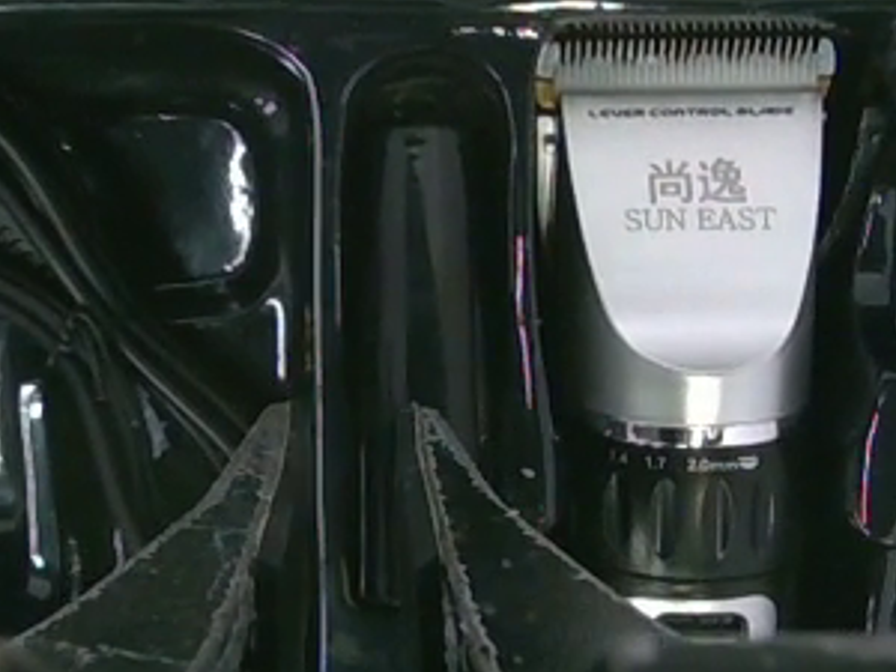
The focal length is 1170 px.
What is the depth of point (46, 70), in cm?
18.6
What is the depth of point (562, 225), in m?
0.166
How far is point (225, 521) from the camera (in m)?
0.103
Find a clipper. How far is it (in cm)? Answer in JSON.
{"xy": [679, 147], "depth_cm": 16.7}
